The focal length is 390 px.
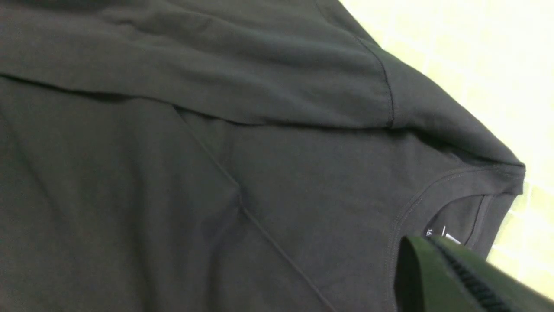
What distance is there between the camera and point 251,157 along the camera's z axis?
0.32 meters

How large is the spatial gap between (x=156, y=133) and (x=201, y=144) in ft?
0.11

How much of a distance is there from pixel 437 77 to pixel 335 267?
8.67 inches

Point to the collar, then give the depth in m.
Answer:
(433,203), 0.359 m

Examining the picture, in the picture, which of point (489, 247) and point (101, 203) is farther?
point (489, 247)

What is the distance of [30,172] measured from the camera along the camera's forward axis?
0.887 feet

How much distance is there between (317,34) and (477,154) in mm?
195

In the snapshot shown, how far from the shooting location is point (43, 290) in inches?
9.92

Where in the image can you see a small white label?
(450, 237)

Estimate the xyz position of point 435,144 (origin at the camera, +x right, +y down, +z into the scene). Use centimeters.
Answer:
(14.4, -1.8, 37.7)

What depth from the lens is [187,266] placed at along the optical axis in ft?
0.92

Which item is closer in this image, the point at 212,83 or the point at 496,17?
the point at 212,83

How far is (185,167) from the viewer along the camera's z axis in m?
0.30

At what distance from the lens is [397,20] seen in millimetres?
402

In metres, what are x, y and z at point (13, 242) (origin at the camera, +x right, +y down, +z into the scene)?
(-0.176, 0.051, 0.254)

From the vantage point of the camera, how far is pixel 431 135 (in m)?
0.38

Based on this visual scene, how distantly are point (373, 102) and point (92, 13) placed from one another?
0.813 ft

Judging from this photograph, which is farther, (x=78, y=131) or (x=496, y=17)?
(x=496, y=17)

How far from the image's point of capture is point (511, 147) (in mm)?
403
